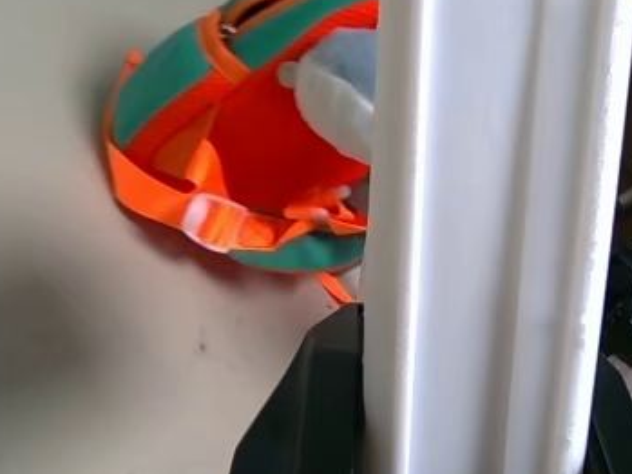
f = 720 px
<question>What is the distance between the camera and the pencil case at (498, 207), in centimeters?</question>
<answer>~8.1 centimeters</answer>
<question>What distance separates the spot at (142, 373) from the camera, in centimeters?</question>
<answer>~38.5 centimeters</answer>
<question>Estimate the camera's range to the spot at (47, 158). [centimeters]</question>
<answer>~42.5 centimeters</answer>
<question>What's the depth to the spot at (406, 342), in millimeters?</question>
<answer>~84 millimeters</answer>
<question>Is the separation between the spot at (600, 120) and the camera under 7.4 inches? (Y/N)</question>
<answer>Y</answer>
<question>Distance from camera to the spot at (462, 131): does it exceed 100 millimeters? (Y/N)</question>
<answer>N</answer>
